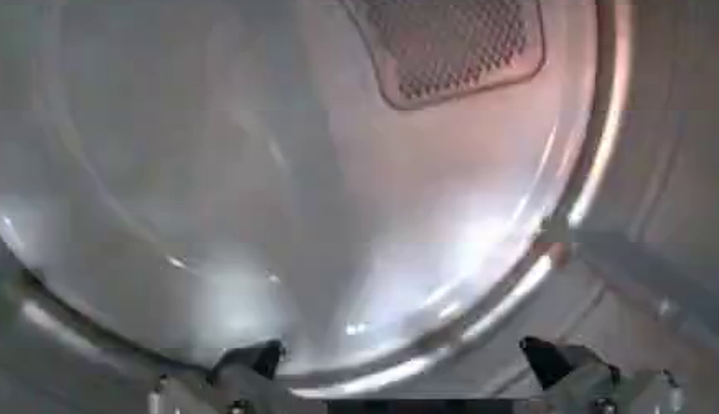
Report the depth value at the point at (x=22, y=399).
~46.7 centimeters

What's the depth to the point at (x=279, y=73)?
~51.9 centimeters

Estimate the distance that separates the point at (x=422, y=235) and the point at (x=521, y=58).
~20.3 centimeters

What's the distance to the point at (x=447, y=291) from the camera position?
~58.4 centimeters

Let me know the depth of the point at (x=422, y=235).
~57.1 centimeters

